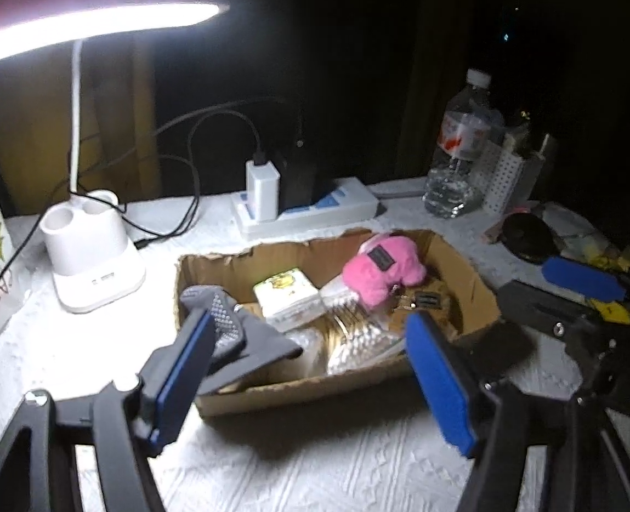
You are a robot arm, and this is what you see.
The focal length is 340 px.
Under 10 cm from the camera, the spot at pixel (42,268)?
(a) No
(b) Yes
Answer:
a
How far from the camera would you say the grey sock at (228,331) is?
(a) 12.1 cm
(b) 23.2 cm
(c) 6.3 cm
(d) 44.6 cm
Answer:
b
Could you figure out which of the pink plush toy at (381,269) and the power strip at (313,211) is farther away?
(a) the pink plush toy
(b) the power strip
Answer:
b
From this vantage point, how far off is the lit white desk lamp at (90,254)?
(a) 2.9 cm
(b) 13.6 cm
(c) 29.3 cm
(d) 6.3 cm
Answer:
c
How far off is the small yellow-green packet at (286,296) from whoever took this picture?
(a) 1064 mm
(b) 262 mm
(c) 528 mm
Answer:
b
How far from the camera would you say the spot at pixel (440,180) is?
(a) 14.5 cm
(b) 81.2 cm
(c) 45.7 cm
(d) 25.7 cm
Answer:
c
